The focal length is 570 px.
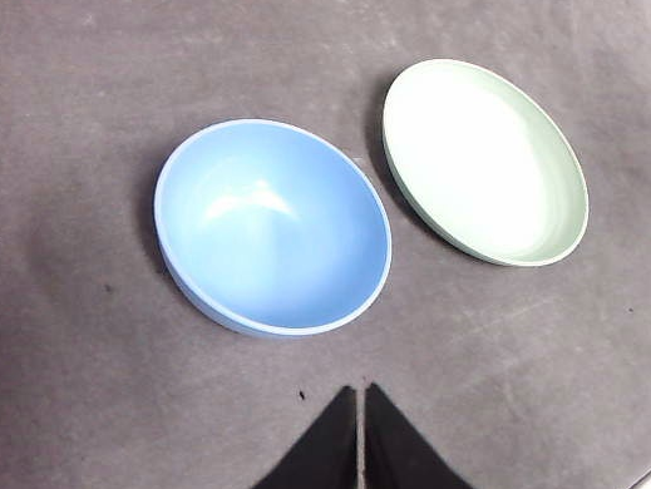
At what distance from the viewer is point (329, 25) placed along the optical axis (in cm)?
50.1

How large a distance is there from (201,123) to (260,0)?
0.475 feet

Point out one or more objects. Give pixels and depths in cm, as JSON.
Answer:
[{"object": "blue bowl", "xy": [274, 227], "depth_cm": 37.1}, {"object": "green plate", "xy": [486, 161], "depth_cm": 49.6}]

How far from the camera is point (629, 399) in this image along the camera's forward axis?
432 millimetres

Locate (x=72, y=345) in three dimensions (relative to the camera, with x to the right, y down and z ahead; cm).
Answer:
(-13.1, 5.3, 30.3)

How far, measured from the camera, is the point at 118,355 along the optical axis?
1.016 feet

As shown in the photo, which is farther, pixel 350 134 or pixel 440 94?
pixel 440 94

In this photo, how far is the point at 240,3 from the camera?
1.544 ft

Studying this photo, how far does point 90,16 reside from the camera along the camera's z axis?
1.336ft

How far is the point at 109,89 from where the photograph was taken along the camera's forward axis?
0.386 metres

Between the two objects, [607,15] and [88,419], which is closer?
[88,419]

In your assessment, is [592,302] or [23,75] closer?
[23,75]

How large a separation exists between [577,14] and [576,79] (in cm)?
12.5

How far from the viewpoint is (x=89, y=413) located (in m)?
0.291

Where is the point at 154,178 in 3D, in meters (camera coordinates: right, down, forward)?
(-0.107, -0.041, 0.369)

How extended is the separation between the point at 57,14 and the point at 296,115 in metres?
0.170

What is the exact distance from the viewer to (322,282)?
35.6 centimetres

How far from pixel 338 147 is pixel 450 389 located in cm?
19.9
